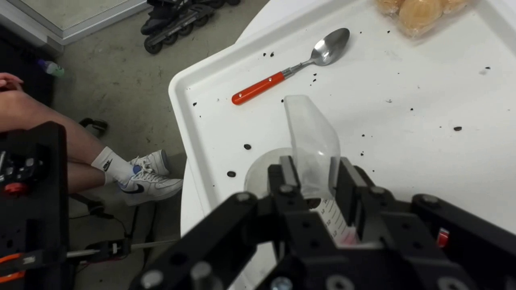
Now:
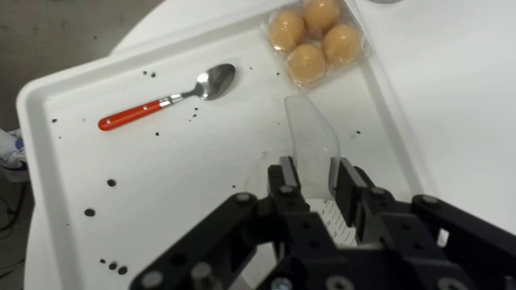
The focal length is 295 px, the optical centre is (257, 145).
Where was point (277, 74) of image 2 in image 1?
[388, 32]
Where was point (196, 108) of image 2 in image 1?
[315, 74]
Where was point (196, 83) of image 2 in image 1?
[313, 52]
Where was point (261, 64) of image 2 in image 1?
[370, 26]
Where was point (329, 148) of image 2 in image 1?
moved
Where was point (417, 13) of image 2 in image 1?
out of view
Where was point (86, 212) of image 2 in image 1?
[228, 174]
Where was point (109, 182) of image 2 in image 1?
[246, 146]
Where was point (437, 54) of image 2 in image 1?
out of view
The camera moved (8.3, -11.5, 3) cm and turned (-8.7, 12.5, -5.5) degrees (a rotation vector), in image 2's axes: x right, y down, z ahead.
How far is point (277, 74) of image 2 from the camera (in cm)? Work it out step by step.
Same point in image 1: (388, 32)
Lens distortion: small
Without the rotation = (388, 32) rotated by (8.7, -12.5, 5.5) degrees = (335, -2)
Shift in y = -2 - 74 = -76 px
Pixels from centre = -2 - 145 = -147 px
Depth = (focal length × move down - pixels from centre × move ahead) / shift = (295 × (-11.5) - (-147) × 3) / (-76) = (-3392.5 - (-441)) / (-76) = -2951.5 / (-76) = 38.8 cm
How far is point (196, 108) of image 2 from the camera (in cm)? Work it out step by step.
Same point in image 1: (315, 74)
Lens distortion: small
Without the rotation = (315, 74) rotated by (8.7, -12.5, 5.5) degrees = (260, 30)
Shift in y = 30 - 108 = -78 px
Pixels from centre = 30 - 145 = -115 px
Depth = (focal length × move down - pixels from centre × move ahead) / shift = (295 × (-11.5) - (-115) × 3) / (-78) = (-3392.5 - (-345)) / (-78) = -3047.5 / (-78) = 39.1 cm
